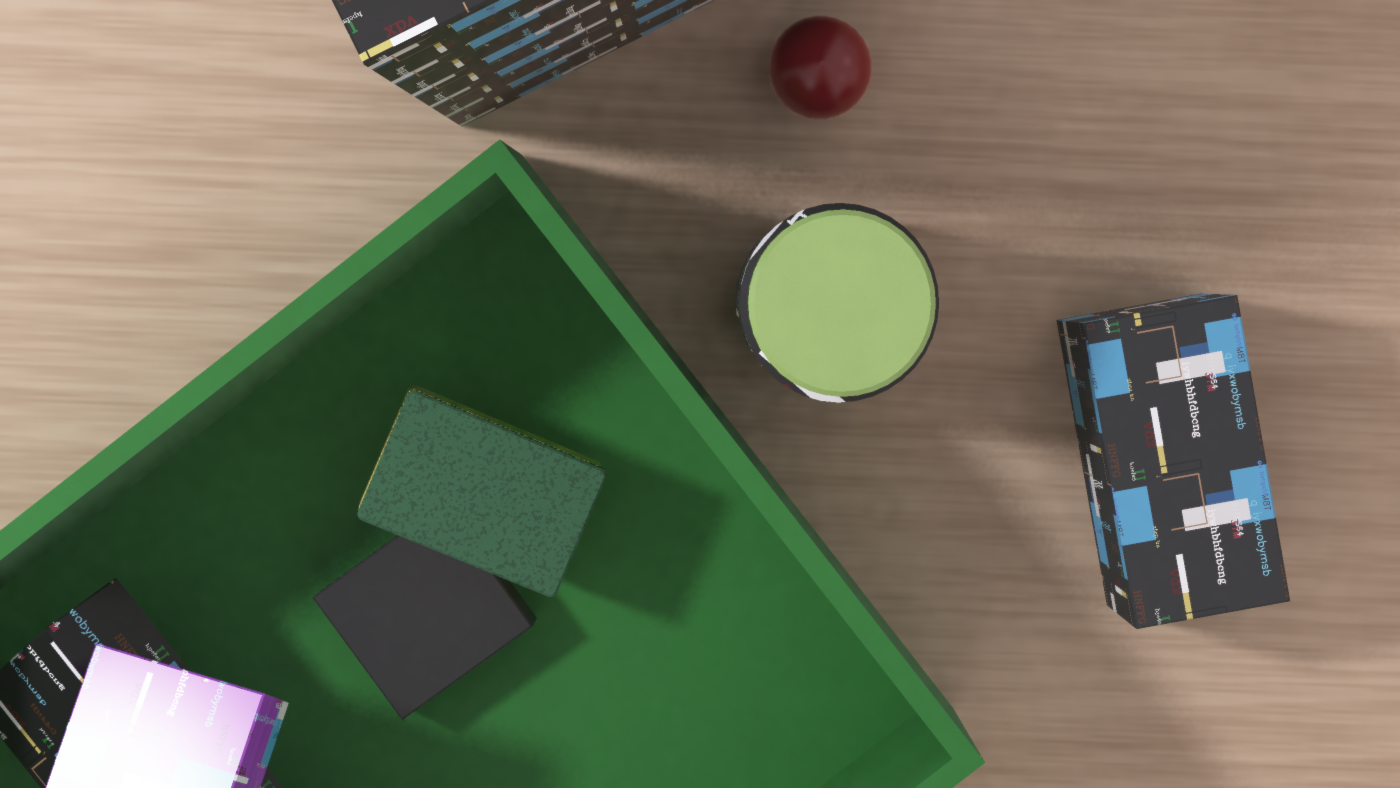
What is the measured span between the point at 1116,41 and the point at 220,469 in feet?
1.385

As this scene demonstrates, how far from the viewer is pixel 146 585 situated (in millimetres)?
1062

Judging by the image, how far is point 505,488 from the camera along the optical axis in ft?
3.282

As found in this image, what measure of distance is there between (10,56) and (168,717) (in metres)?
0.301

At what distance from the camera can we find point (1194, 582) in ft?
3.247

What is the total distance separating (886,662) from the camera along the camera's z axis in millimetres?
946

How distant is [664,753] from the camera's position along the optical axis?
1.065 meters

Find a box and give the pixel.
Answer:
[1173,459]

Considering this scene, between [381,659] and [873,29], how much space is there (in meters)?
0.336

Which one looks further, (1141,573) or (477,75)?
(1141,573)

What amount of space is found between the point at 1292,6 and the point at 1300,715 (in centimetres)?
30.3

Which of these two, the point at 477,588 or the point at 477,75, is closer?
the point at 477,75

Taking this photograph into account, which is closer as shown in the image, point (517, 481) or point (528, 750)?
point (517, 481)

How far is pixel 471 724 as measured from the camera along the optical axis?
106.5 centimetres

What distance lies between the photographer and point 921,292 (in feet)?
3.017

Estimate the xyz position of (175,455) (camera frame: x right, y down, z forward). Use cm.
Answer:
(-22.3, 2.6, 105.9)

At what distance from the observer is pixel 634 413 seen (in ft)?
3.472

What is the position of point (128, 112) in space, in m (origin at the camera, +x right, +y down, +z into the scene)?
(-0.243, -0.119, 1.055)
